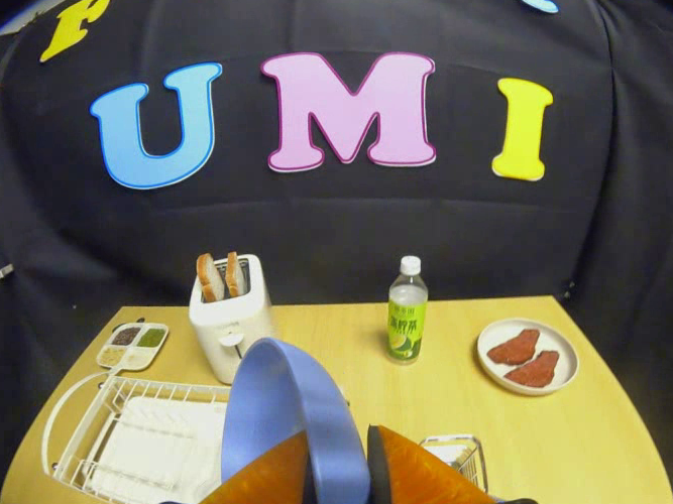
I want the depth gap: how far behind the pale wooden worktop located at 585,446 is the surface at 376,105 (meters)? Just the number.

0.290

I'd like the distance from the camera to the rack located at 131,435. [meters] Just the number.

0.346

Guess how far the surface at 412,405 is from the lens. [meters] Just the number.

0.422

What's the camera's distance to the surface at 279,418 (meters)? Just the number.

0.186

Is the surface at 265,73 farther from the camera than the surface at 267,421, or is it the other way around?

surface at 265,73

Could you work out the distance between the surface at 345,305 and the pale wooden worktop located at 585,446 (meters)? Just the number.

0.550

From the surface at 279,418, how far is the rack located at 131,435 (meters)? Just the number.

0.364

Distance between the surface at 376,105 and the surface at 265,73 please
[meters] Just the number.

0.222

